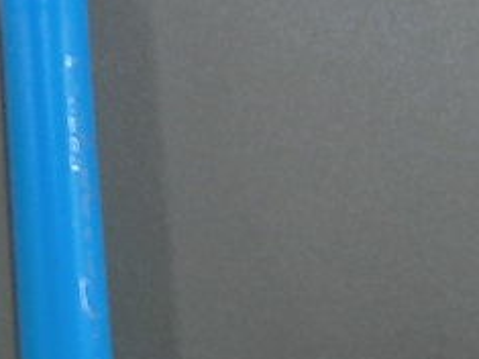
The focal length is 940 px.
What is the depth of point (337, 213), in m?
0.171
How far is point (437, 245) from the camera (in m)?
0.170
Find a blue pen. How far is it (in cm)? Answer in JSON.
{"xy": [66, 353], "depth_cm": 14.9}
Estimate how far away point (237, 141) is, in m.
0.173
